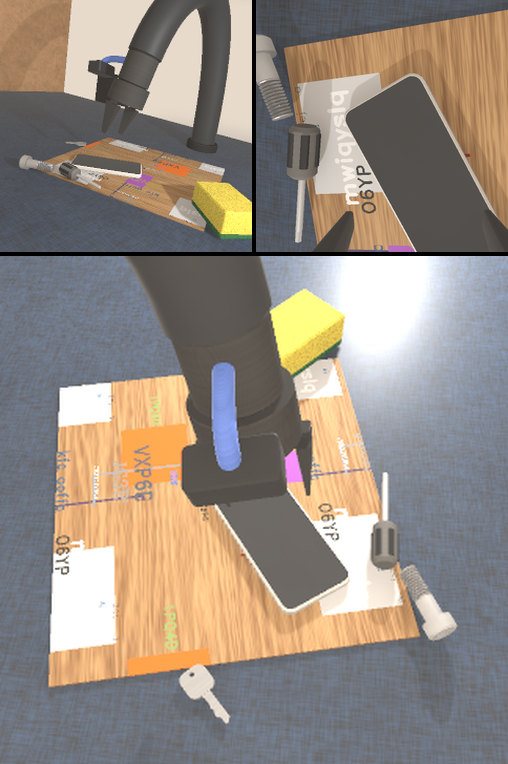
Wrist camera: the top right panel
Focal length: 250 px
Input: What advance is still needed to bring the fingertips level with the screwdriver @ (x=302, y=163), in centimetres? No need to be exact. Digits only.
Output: 7
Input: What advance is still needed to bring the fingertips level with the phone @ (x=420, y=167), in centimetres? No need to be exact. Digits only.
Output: 6
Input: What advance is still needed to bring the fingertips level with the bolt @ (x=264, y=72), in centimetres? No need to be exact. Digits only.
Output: 9
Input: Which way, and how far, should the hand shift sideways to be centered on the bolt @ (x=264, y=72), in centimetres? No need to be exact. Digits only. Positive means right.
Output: -11
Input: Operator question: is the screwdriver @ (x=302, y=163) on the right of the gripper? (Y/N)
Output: N
